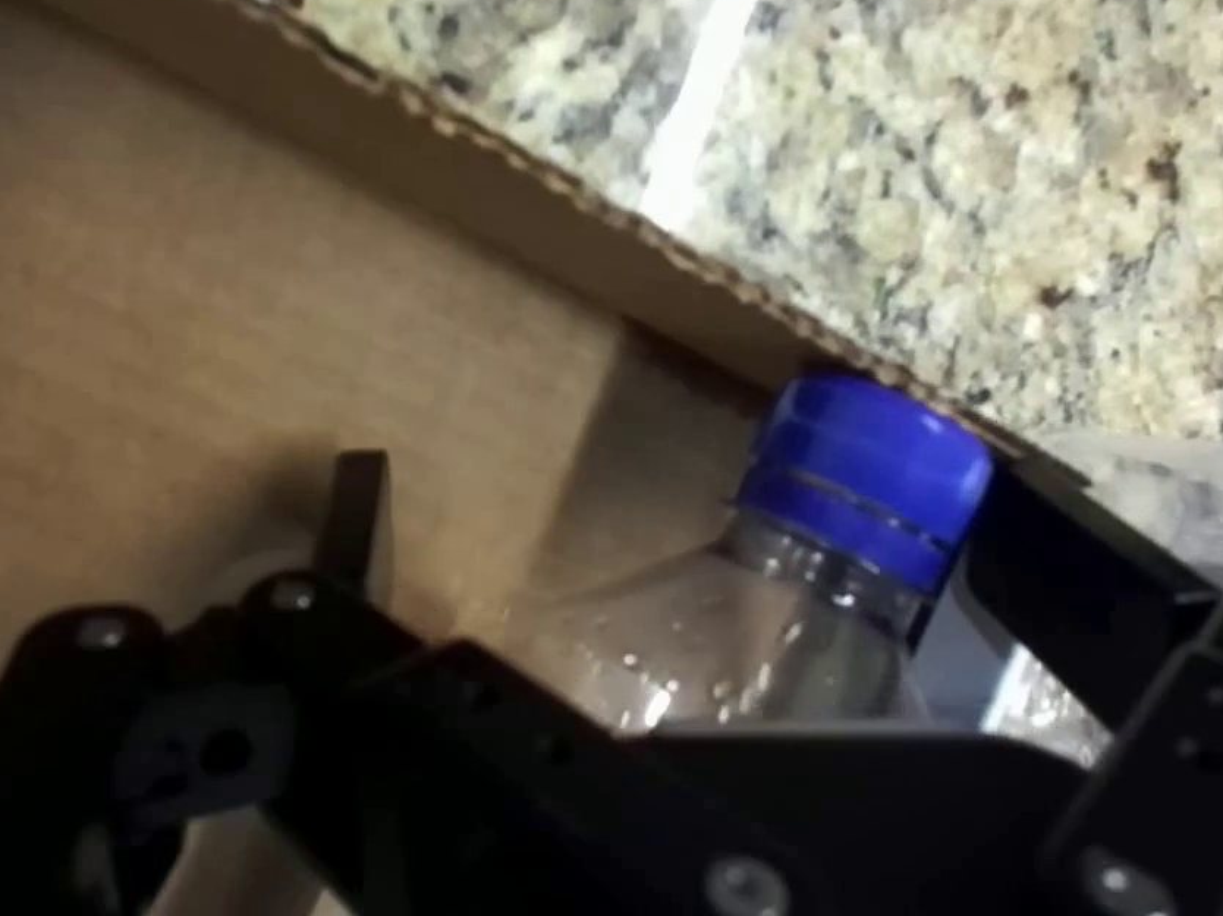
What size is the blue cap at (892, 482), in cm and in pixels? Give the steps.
Real size ~ 2.9 cm
Opposite edges: (764, 425), (970, 518)
Apparent size = sqrt((970 - 764)**2 + (518 - 425)**2) = 226 px
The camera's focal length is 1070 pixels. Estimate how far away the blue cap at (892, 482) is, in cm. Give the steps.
Distance from the camera = focal length * real size / apparent size = 1070 * 2.9 / 226 = 13.7 cm
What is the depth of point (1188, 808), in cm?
7.9
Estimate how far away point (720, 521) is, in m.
0.18
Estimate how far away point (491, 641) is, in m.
0.17
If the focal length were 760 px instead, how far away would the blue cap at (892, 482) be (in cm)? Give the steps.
Distance from the camera = focal length * real size / apparent size = 760 * 2.9 / 226 = 9.8 cm
